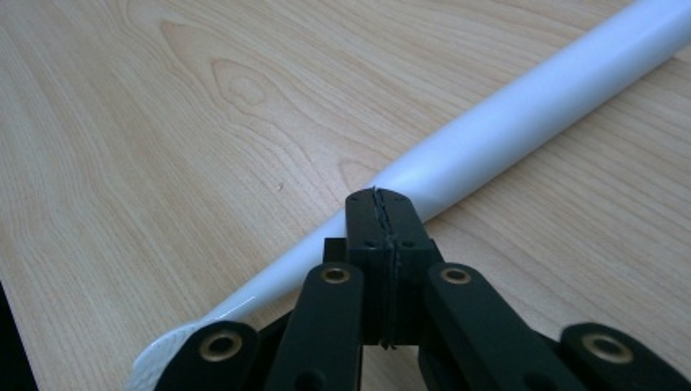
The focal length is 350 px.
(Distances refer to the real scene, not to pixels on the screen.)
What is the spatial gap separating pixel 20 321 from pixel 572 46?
230 mm

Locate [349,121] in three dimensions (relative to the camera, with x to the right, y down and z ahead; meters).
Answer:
(0.002, -0.033, 0.153)

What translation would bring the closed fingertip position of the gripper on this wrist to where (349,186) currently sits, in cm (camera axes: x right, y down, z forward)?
(-0.7, -1.2, 2.6)

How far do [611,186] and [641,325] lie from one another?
0.046 meters

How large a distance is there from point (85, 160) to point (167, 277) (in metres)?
0.082

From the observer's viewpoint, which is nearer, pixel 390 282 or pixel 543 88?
pixel 390 282

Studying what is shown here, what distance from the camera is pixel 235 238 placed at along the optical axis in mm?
136

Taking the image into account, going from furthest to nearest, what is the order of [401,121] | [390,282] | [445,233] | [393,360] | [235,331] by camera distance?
[401,121]
[445,233]
[393,360]
[390,282]
[235,331]

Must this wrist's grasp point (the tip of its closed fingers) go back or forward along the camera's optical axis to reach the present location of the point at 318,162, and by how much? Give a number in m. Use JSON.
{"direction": "forward", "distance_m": 0.034}

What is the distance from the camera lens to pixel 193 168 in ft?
0.510

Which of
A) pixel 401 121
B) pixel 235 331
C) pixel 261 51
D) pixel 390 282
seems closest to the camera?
pixel 235 331

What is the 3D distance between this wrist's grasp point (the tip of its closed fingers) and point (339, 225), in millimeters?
15

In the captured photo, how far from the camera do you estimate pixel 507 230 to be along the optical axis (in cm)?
12.1

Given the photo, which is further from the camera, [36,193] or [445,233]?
[36,193]

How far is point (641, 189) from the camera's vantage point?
120 mm

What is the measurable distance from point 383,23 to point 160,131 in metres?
0.122

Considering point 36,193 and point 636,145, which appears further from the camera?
point 36,193

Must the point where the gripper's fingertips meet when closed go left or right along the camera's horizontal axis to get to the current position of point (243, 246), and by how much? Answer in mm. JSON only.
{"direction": "left", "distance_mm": 47}

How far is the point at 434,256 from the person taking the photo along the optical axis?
7.8cm

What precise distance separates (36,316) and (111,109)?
0.103 metres

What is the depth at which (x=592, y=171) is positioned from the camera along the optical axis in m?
0.125

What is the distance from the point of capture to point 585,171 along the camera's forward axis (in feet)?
0.413

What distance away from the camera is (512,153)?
121 millimetres

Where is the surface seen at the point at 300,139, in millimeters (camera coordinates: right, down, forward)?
(-19, -25, 153)

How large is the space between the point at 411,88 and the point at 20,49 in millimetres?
245

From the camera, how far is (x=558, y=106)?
121 mm

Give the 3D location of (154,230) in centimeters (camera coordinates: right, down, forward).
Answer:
(-7.8, 1.4, 14.4)
